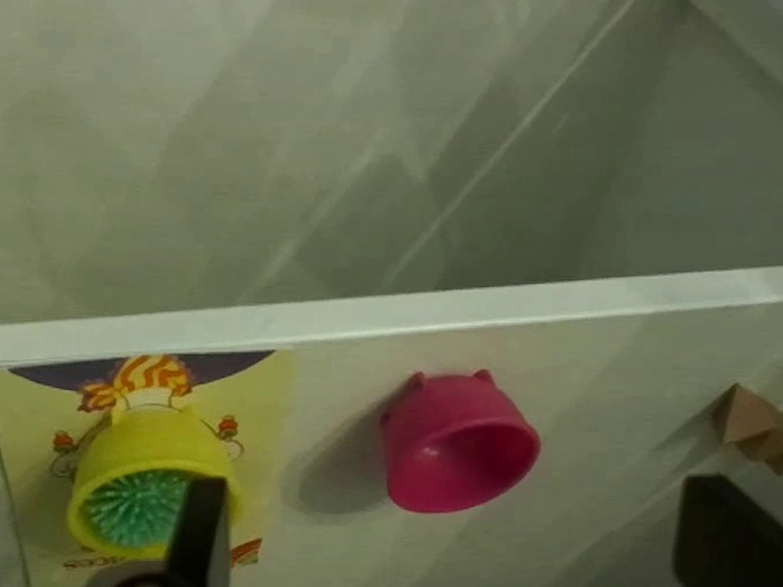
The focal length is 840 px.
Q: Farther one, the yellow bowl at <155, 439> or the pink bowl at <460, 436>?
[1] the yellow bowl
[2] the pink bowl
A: [2] the pink bowl
